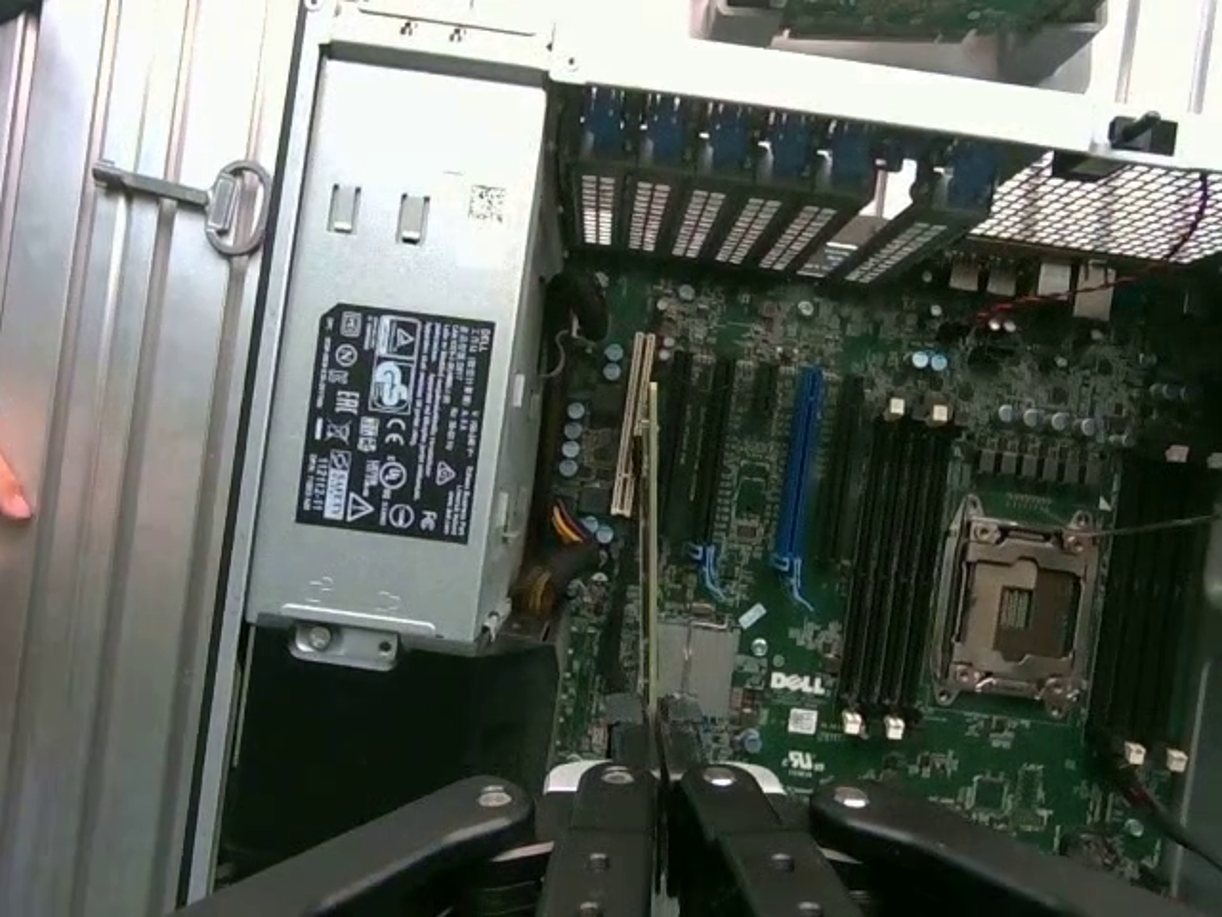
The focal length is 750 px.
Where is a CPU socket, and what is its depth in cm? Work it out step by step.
Location: (1016, 593)
Edges: (1005, 694), (1023, 523)
Apparent size = sqrt((1023 - 1005)^2 + (694 - 523)^2) = 172 px
True size ≈ 8.3 cm
Distance = focal length * true size / apparent size = 750 * 8.3 / 172 = 36.2 cm
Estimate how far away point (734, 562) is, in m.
0.36
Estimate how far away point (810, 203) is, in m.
0.27
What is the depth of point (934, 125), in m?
0.21
